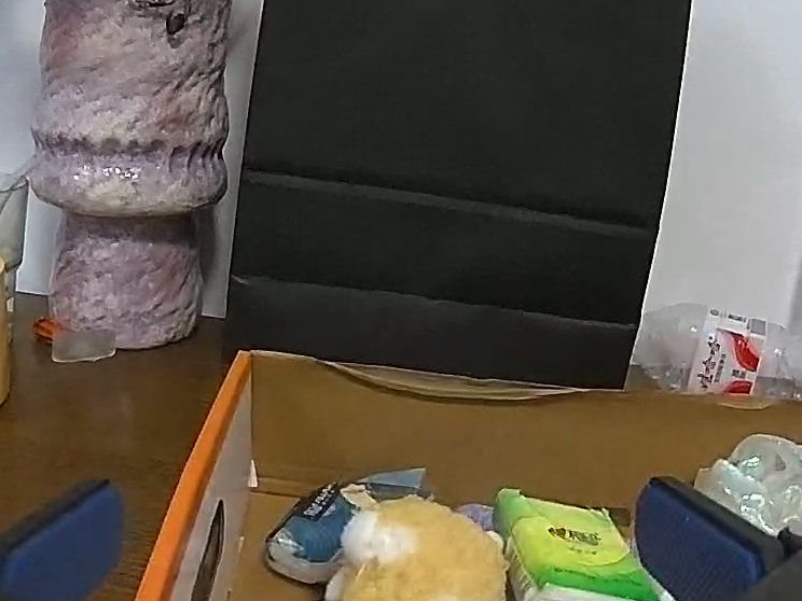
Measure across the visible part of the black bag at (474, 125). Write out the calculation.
Physical size ≈ 25.2 cm
Endpoints: (251, 95), (670, 152)
Size in the image = √((670 − 251)² + (152 − 95)²) = 423 px
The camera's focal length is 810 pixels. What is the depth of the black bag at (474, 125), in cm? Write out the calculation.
Depth = focal length × physical size ÷ size in the image = 810 × 25.2 ÷ 423 = 48.3 cm
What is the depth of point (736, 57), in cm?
55.5
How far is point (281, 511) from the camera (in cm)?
35.6
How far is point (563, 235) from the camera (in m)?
0.478
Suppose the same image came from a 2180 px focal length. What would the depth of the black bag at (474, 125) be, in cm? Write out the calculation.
Depth = focal length × physical size ÷ size in the image = 2180 × 25.2 ÷ 423 = 129.9 cm
